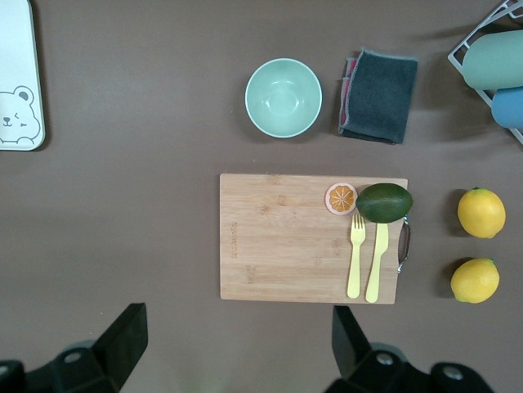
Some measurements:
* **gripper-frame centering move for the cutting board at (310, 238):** right 100 millimeters and down 61 millimeters
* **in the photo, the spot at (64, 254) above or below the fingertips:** above
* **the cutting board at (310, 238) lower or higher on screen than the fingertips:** higher
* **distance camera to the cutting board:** 573 millimeters
